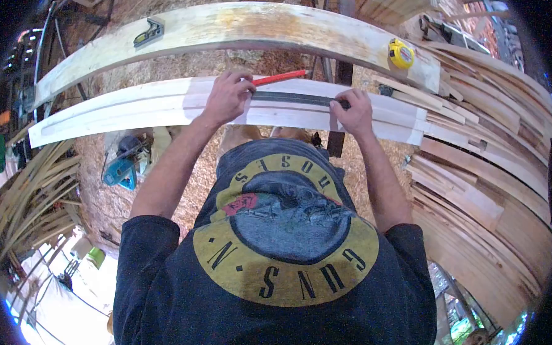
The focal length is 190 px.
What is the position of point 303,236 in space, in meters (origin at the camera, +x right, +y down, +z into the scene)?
(0.032, 0.072, 0.205)

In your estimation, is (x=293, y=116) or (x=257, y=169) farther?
(x=293, y=116)

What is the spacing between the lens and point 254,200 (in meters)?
0.243

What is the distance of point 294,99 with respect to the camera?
0.470 meters

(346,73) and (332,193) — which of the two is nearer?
(332,193)

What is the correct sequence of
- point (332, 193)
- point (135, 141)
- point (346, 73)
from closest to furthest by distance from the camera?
point (332, 193) → point (346, 73) → point (135, 141)

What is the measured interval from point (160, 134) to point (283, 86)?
546 millimetres

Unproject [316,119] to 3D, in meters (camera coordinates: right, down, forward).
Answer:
(0.110, -0.145, 0.499)

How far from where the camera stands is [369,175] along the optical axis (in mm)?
415

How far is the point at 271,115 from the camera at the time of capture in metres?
0.491

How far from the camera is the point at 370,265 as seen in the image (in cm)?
17.1

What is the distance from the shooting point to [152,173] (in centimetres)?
28.7

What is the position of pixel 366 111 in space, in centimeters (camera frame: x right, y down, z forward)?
(22.3, -15.1, 41.4)

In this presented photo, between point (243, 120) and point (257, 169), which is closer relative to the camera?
point (257, 169)

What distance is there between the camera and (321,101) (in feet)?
1.558

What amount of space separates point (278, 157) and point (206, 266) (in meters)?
0.193

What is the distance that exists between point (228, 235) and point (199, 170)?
4.315 ft

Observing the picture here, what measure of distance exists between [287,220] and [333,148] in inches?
16.60

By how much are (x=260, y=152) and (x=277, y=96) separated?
0.689 ft

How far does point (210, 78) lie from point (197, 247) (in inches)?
16.41

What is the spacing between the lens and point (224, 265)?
155 mm

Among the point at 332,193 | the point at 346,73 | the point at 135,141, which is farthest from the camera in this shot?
the point at 135,141

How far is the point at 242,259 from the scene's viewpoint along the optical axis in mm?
160
